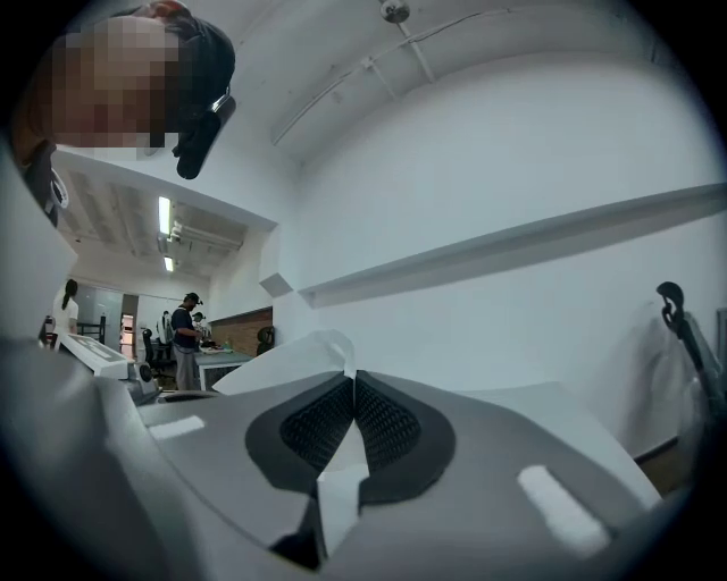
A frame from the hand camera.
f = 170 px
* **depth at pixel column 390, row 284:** 107.8 centimeters
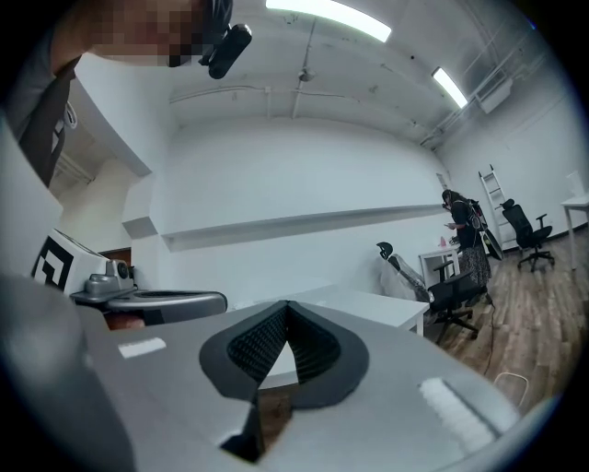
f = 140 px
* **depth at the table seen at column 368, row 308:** 59.8 centimeters
